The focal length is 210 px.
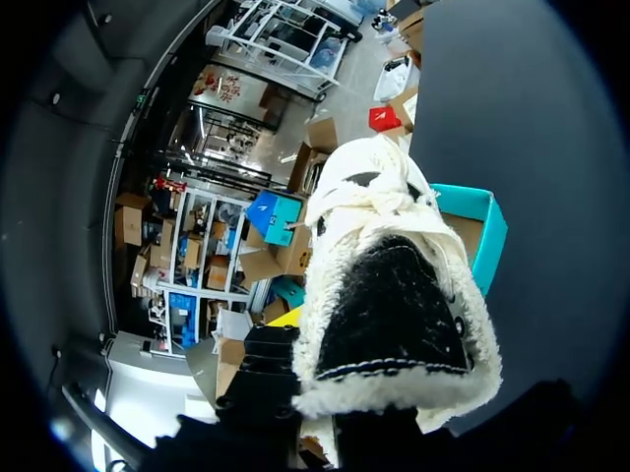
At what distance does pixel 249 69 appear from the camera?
7.370 ft

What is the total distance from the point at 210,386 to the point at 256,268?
129.3cm

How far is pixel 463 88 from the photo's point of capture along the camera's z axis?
280mm

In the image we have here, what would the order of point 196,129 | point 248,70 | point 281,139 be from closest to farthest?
point 248,70 → point 196,129 → point 281,139

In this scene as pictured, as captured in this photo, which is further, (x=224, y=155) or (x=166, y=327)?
(x=224, y=155)

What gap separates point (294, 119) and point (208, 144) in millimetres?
1507

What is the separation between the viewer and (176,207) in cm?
183.0

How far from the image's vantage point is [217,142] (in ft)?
9.25

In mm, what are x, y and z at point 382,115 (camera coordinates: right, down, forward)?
(462, -820, 1260)

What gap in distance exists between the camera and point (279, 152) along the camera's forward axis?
343.1 centimetres

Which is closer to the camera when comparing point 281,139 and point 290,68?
point 290,68

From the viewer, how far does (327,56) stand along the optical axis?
2288mm

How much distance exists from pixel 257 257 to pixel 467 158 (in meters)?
1.49

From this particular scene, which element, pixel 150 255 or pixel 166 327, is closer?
pixel 150 255

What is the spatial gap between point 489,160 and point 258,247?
63.81 inches

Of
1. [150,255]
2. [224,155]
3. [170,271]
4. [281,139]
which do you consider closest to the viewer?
[150,255]

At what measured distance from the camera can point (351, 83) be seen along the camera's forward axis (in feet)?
7.19

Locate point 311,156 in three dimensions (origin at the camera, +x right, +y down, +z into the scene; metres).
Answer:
(-0.052, -0.704, 1.884)

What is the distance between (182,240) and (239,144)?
186.1cm

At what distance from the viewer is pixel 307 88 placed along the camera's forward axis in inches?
107.75

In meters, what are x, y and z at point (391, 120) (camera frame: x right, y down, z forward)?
(0.494, -0.738, 1.183)

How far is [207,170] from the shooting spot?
7.391 ft

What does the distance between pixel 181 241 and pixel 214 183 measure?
0.90m
